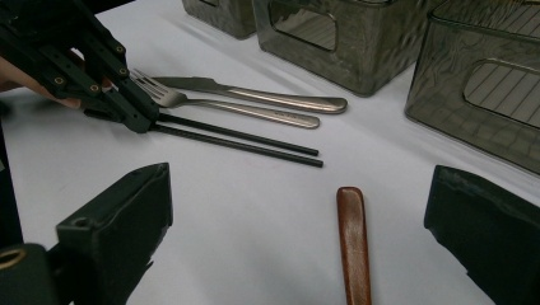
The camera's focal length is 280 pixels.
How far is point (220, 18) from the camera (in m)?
0.344
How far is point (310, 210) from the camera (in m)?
0.171
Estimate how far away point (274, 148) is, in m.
0.211
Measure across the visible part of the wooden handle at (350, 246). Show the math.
Actual size: about 1.3 cm
Endpoints: (341, 247), (367, 245)
Size in pixels = sqrt((367 - 341)^2 + (247 - 245)^2) = 26 px
